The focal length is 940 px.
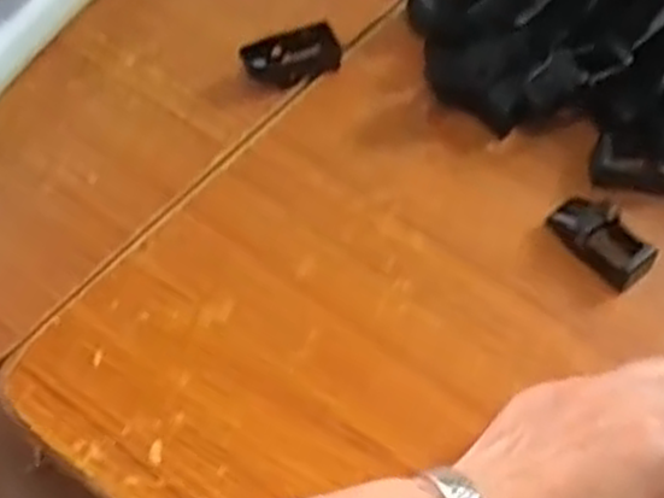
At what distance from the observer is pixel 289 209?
0.448 metres

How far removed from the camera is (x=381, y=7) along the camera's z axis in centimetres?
51.3

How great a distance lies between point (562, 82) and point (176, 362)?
0.218m

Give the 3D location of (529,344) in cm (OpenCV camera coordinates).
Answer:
(8.6, 4.1, 40.4)

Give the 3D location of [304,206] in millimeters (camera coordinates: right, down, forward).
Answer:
(-13, -20, 449)

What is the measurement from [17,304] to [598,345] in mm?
257

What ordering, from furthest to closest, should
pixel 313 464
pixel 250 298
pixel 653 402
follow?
pixel 250 298
pixel 313 464
pixel 653 402

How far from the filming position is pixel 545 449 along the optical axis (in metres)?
0.318

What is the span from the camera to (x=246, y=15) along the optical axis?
20.38 inches

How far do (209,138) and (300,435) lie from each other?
0.163 m

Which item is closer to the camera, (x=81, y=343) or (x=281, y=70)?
(x=81, y=343)

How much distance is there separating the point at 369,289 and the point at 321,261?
2.7 cm

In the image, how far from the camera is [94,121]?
48.4cm

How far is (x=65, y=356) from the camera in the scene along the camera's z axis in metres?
0.411

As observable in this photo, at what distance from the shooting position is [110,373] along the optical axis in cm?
40.5

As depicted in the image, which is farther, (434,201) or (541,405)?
(434,201)

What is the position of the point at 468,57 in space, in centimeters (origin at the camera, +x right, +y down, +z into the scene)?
(6.6, -9.3, 45.4)

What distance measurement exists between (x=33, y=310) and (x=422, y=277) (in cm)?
17.5

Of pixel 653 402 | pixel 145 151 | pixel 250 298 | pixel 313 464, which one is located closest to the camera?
pixel 653 402

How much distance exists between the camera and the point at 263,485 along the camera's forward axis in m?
0.381

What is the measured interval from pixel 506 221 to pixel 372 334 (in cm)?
8.7

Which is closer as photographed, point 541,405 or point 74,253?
point 541,405

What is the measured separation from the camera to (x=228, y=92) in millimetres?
490
